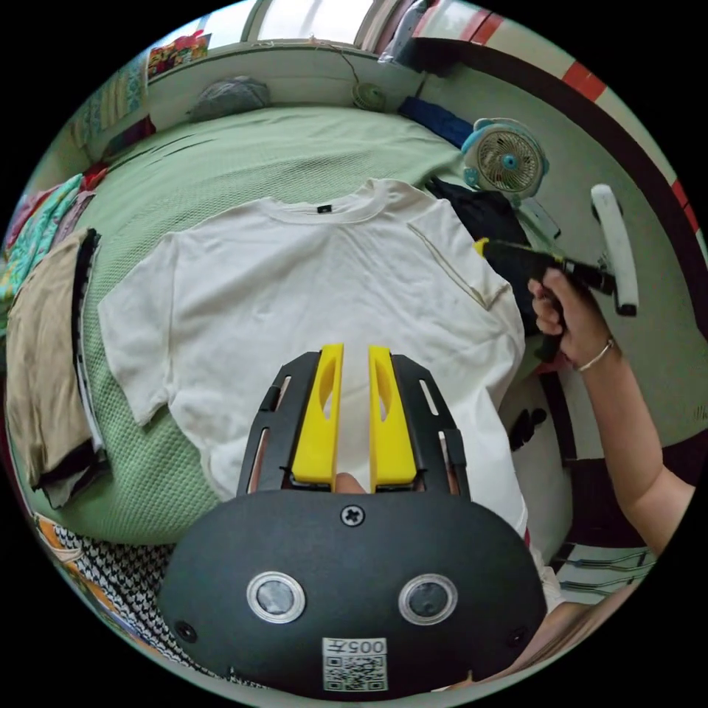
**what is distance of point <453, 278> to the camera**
Roughly 28.3cm

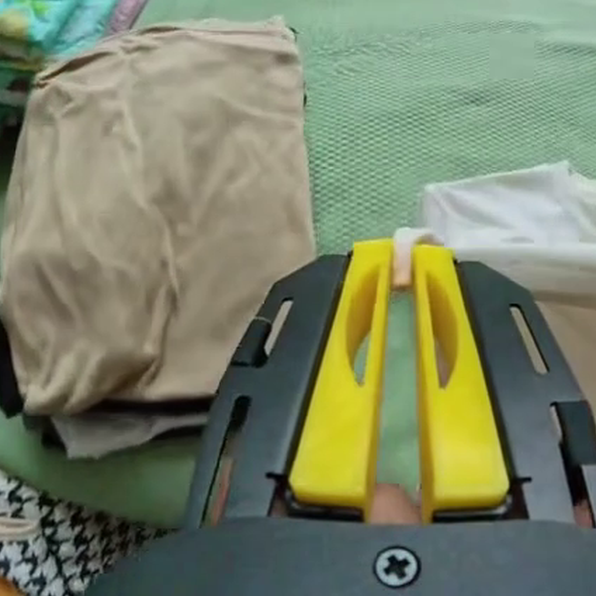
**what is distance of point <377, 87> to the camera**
Roughly 37.9cm

